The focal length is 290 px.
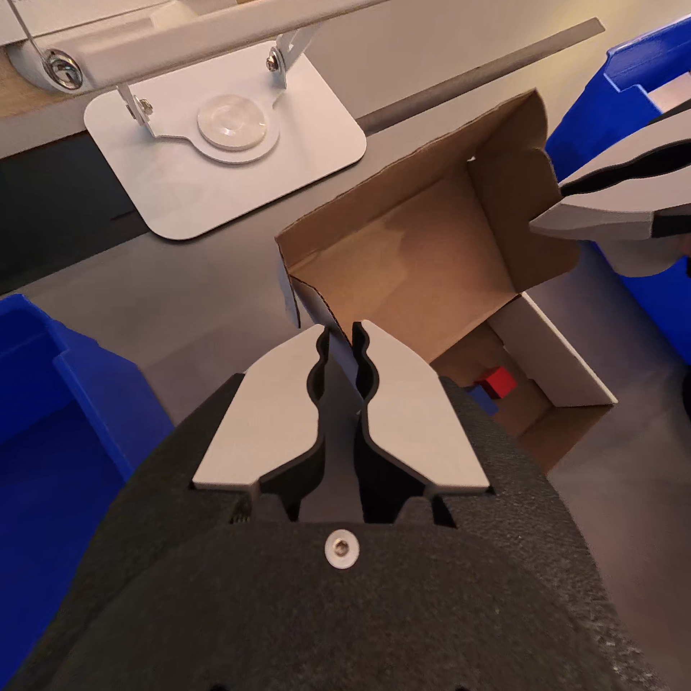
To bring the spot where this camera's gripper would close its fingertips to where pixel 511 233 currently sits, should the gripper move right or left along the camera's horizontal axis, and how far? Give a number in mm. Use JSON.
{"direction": "right", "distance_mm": 111}

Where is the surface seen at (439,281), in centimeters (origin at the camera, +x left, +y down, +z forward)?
(-6.1, -4.2, 19.0)

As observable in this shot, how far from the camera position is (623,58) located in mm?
239

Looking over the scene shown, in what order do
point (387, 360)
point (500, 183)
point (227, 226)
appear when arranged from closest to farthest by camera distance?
point (387, 360), point (500, 183), point (227, 226)

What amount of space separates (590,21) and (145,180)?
60.2cm

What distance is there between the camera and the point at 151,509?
0.058 m

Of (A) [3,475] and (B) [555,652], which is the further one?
(A) [3,475]

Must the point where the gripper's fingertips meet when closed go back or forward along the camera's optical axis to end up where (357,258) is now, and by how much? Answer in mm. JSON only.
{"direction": "forward", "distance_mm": 27}

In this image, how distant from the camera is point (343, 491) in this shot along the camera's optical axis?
0.741 feet

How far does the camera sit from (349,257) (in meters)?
0.170

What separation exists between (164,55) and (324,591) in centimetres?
19.7

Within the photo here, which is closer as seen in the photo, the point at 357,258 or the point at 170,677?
the point at 170,677

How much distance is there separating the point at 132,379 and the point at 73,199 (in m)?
0.179

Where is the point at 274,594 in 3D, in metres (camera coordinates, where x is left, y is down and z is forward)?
(0.011, 0.038, 0.044)

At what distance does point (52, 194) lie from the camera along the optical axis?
24.5cm

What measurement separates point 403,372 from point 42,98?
0.640ft

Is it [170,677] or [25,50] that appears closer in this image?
[170,677]

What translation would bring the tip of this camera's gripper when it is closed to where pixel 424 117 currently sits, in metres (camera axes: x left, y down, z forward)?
(-0.088, -0.241, 0.174)

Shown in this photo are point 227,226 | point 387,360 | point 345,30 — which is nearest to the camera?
point 387,360

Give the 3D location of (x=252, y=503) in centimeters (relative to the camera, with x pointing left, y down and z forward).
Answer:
(2.0, 3.4, 6.2)

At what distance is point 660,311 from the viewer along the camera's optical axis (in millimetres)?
285

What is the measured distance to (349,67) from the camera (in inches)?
12.58

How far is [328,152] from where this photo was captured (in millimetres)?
287

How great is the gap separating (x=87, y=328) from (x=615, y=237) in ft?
1.139

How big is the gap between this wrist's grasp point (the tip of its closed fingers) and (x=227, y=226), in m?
0.185

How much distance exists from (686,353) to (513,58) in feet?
1.281

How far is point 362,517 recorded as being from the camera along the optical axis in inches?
8.81
